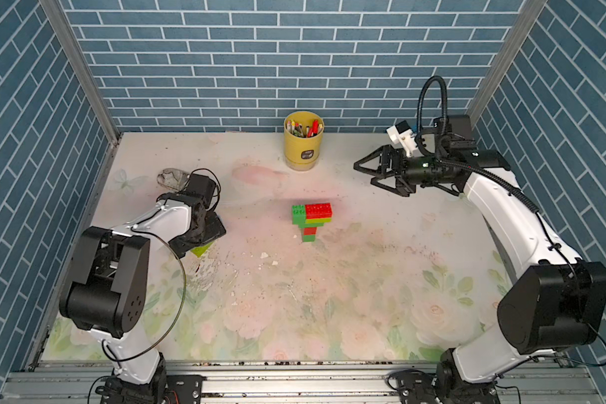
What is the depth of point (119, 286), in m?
0.480
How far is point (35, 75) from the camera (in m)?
0.868
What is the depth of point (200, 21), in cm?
96.5
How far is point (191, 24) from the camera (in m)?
0.968
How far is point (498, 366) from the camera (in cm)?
56.3
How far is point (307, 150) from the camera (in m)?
1.055
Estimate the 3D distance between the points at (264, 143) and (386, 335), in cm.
66.6
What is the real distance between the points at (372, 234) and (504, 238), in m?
0.481
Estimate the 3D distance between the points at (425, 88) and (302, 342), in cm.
61.1
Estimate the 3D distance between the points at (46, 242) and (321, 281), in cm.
69.1
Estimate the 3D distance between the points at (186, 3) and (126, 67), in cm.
28.4
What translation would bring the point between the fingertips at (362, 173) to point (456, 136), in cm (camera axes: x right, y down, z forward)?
13.6, -6.9, -14.4
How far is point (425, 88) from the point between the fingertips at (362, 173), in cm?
21.7
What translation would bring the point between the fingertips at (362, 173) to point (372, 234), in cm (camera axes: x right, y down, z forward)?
7.2, 17.1, 18.5
